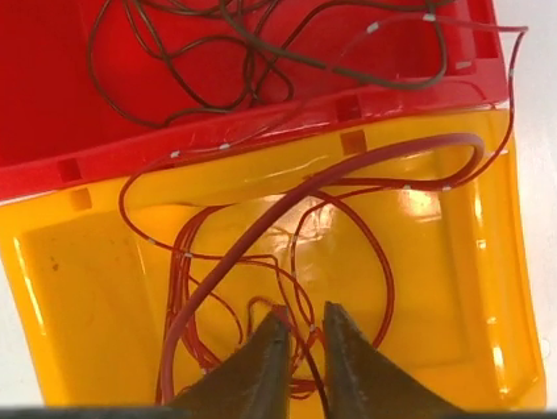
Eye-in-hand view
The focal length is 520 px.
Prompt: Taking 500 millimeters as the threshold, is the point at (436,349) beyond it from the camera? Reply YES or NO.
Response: NO

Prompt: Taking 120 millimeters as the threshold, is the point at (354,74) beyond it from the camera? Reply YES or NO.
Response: YES

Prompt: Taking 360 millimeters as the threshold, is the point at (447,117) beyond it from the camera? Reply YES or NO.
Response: NO

